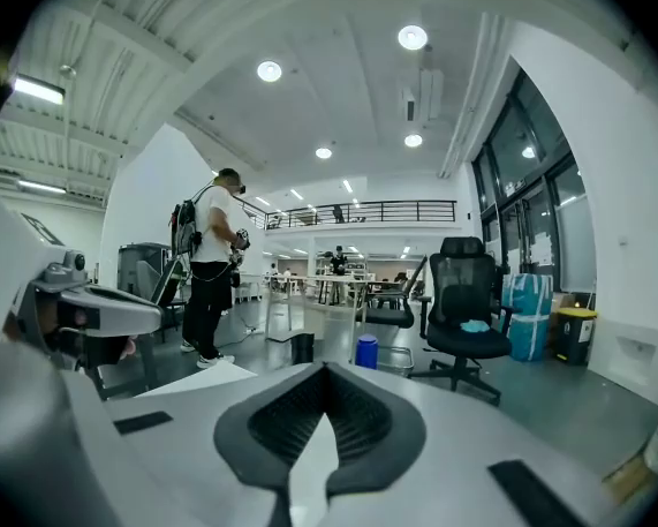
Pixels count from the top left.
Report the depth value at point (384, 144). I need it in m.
4.959 m
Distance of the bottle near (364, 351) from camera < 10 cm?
no
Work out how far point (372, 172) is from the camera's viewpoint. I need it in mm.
5907 mm
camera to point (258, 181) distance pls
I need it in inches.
285.0 in
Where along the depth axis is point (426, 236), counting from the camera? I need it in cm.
511.2 cm
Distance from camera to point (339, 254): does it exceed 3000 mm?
yes
